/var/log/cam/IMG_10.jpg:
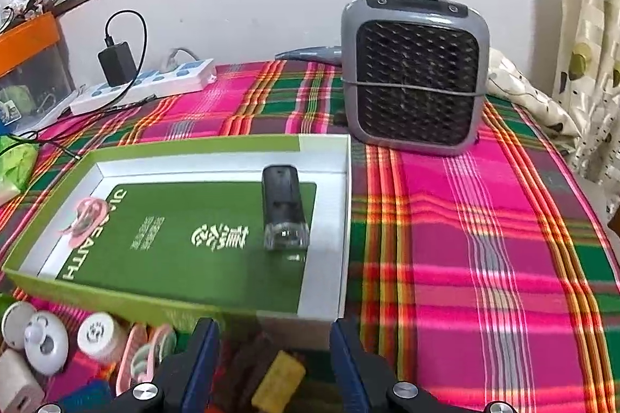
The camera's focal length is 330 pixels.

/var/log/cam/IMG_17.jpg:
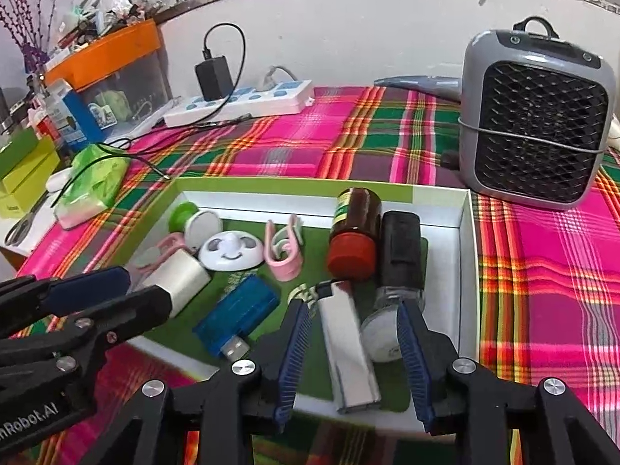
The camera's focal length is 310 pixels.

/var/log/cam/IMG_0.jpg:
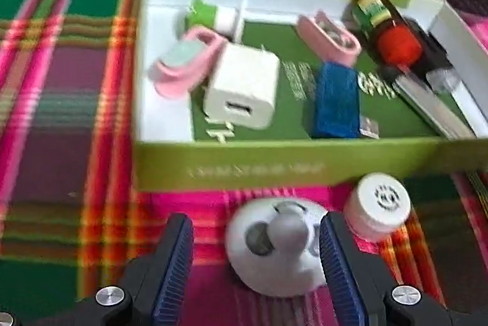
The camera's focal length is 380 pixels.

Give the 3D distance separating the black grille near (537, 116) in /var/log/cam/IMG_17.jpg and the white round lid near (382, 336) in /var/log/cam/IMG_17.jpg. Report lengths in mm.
167 mm
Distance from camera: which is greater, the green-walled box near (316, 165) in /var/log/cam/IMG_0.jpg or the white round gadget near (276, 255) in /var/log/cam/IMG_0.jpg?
the green-walled box
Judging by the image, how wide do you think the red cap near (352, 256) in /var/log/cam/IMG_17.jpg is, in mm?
27 mm
